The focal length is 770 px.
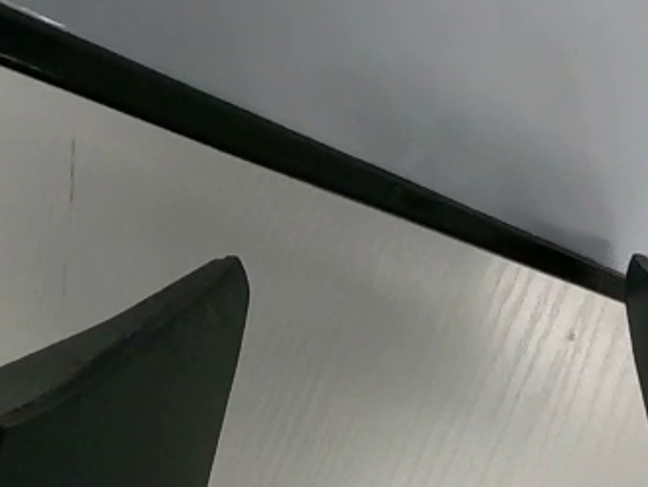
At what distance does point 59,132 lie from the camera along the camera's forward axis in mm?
222

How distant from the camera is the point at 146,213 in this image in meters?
0.223

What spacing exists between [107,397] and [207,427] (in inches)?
1.58

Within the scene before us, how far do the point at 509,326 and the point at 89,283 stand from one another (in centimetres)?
11.8

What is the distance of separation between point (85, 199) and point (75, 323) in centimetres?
3.4

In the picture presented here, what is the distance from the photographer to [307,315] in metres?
0.224

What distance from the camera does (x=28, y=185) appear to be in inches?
8.78

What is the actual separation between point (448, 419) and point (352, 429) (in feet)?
0.091

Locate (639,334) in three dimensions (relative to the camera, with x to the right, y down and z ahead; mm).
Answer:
(59, 17, 140)

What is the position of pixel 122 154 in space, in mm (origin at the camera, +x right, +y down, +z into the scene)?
(-55, -25, 222)

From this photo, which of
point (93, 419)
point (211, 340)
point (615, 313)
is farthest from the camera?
point (615, 313)

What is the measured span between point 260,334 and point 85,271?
0.051 metres

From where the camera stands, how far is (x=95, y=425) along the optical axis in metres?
0.095

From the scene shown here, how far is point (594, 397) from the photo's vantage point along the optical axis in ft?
0.732

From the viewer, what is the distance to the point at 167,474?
11.8 cm

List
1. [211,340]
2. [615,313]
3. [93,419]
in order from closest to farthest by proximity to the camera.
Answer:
[93,419], [211,340], [615,313]

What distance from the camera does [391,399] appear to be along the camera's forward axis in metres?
0.225

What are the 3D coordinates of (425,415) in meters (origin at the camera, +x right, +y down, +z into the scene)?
(0.029, 0.049, 0.225)

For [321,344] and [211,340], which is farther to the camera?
[321,344]

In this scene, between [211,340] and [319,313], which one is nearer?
[211,340]

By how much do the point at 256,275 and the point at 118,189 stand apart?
0.146 ft

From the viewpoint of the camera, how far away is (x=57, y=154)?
0.222 metres

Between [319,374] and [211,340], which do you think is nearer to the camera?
[211,340]
